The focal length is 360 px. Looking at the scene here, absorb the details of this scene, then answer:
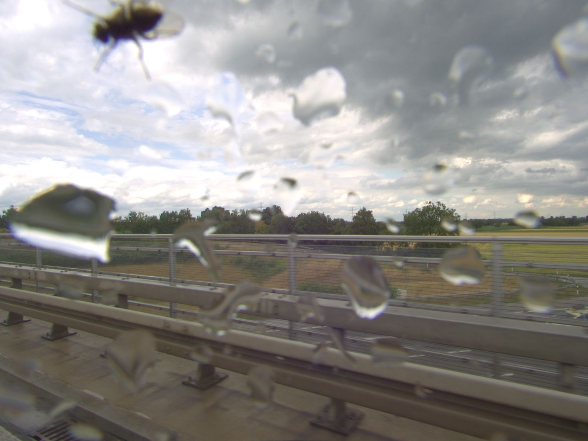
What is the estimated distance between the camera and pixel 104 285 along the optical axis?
3.99 meters

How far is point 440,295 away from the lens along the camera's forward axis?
4779 cm

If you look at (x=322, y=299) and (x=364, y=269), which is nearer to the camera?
(x=322, y=299)

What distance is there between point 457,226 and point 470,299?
37.4 m

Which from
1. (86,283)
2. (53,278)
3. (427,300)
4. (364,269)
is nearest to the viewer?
(86,283)

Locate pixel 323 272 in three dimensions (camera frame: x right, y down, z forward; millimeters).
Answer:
(5641, 9660, 69884)

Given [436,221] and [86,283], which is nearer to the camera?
[86,283]

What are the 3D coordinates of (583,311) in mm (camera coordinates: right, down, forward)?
(23506, 7127, 29314)

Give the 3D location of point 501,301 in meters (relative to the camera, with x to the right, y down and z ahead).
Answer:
(23.29, 8.68, 40.41)

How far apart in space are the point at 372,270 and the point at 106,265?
214 ft

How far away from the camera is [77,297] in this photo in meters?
6.47

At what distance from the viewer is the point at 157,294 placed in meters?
45.8

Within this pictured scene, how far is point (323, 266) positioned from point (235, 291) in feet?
88.2

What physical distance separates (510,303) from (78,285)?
1767 inches

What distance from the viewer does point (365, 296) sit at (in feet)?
141

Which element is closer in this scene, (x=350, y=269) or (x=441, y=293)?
(x=441, y=293)

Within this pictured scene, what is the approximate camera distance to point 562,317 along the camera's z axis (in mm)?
29650

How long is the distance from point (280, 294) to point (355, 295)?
9.42 metres

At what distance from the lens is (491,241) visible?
296cm

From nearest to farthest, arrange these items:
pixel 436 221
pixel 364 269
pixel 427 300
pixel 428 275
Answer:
pixel 427 300 < pixel 428 275 < pixel 364 269 < pixel 436 221

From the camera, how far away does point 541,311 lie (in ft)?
116

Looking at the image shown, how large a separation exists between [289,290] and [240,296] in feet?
20.6

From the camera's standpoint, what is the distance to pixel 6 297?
4986mm
